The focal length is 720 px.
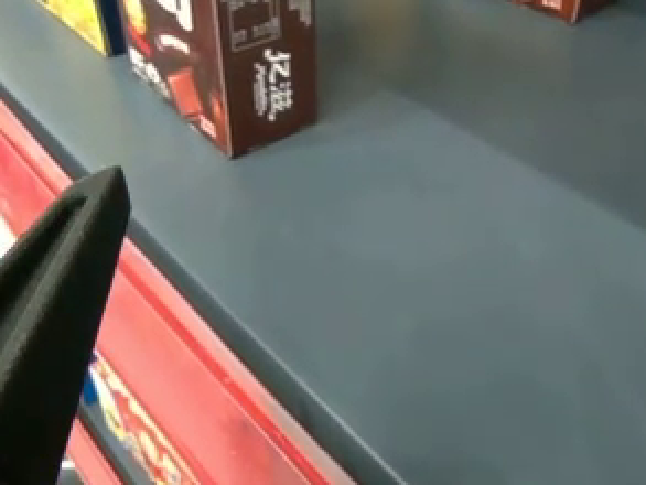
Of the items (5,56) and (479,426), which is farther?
(5,56)

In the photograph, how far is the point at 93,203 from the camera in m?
0.110

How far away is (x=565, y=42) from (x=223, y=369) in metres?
0.247

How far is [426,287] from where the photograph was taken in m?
0.237

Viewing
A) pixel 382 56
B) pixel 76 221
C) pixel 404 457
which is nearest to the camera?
pixel 76 221

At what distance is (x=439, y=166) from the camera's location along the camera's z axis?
28.3cm

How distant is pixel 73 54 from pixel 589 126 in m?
0.244

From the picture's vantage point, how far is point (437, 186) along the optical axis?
0.274 meters

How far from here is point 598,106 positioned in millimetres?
310

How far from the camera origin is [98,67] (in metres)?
0.343

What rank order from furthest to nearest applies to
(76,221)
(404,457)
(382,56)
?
(382,56) → (404,457) → (76,221)

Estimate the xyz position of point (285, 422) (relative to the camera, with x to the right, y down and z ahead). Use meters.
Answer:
(-0.010, 0.049, 0.201)

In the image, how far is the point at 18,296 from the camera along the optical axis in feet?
0.312

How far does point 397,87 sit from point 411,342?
148mm

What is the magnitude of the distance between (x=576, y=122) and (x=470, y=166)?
0.058m

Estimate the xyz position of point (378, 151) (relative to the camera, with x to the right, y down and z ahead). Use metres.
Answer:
(0.023, -0.037, 0.292)

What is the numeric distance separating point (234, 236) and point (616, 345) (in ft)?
0.430

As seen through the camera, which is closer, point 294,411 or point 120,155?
point 294,411

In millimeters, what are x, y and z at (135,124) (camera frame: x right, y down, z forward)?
(-78, -50, 307)

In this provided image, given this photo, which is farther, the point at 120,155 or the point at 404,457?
the point at 120,155

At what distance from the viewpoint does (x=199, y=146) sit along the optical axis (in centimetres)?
29.6

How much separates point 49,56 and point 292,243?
18.1 centimetres

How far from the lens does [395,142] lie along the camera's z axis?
295 millimetres
